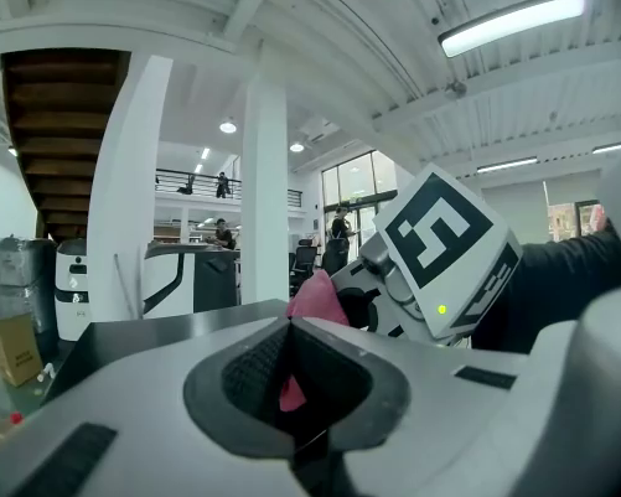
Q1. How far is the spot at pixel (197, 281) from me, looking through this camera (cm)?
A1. 116.2cm

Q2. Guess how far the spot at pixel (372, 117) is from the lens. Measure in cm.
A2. 198.4cm

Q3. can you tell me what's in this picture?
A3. it's a wide-angle view from a gripper with something pink by its jaws, in a big white room with pillars, a staircase, an upper balcony and a few people in the background.

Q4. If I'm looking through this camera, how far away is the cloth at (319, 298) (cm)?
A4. 16.8cm

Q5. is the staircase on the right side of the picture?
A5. no, the staircase is on the left side.

